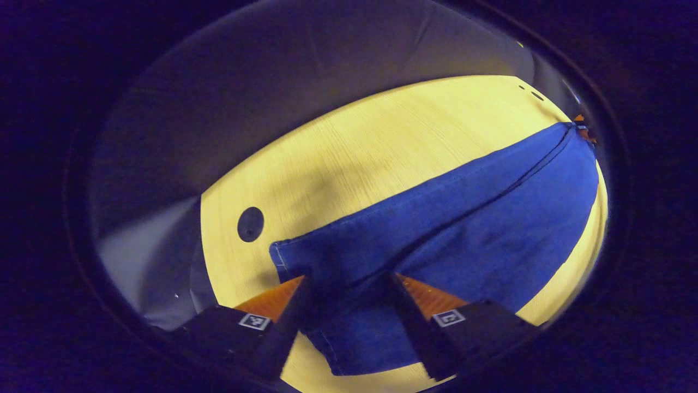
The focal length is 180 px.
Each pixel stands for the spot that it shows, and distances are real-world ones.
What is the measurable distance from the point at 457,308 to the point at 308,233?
16.7cm

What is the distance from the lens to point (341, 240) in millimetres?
178

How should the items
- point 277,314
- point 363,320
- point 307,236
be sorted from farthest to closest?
point 307,236 → point 363,320 → point 277,314

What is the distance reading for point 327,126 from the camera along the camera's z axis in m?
0.25

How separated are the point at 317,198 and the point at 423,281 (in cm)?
15.9

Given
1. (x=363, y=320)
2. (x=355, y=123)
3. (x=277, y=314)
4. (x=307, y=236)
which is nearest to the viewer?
(x=277, y=314)

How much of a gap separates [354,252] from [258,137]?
234 millimetres

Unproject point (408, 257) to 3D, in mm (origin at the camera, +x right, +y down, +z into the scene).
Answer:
(58, 63, 154)

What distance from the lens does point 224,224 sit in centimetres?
23.3

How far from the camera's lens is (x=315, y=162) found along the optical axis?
0.23 meters

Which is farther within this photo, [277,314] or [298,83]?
[298,83]

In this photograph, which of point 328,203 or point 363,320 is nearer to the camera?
point 363,320

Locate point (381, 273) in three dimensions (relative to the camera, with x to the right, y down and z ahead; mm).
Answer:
(33, 82, 155)

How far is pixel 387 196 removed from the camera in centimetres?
19.0

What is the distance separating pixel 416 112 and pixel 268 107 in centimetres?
21.8

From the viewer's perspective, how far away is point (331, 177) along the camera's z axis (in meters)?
0.21

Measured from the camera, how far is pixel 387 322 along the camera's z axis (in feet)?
0.43

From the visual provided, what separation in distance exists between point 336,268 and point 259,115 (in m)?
0.23

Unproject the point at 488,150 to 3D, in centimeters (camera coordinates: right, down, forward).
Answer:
(19.7, -7.9, 17.6)

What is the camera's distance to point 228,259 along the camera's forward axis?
207 mm

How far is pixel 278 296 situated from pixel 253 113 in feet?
0.76

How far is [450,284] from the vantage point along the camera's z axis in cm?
13.1

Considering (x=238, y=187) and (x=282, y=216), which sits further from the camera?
(x=238, y=187)
